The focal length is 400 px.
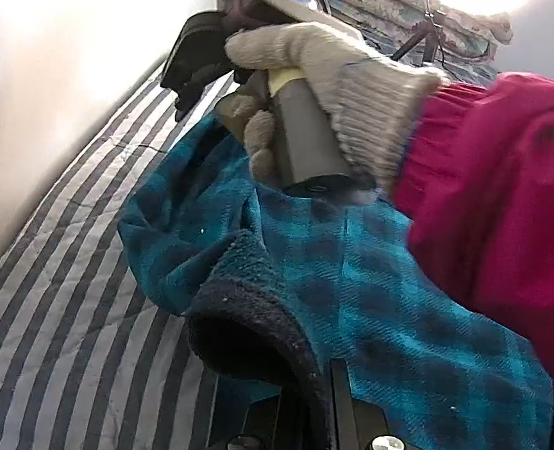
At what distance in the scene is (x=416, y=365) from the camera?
275 millimetres

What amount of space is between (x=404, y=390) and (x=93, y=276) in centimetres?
24.9

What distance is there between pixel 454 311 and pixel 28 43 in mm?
436

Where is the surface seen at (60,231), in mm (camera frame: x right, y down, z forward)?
(-183, 1, 301)

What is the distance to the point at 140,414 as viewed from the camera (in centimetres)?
22.2

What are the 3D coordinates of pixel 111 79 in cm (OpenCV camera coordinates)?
(-20.1, -18.0, 43.3)

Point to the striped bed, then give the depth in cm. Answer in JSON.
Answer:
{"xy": [42, 352], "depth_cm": 23.2}

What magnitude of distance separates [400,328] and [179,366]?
17.1 centimetres

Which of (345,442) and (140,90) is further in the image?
(140,90)

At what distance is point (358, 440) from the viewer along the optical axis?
74 millimetres

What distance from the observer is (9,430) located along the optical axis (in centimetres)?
18.5

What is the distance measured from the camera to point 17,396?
20.4 cm

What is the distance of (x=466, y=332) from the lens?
1.024 feet

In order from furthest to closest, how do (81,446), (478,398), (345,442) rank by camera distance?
1. (478,398)
2. (81,446)
3. (345,442)

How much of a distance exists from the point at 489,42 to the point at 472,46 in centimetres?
6.7

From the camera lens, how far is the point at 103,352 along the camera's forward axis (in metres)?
0.245

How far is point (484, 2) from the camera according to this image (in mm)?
569

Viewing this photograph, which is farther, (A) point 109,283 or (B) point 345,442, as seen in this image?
(A) point 109,283
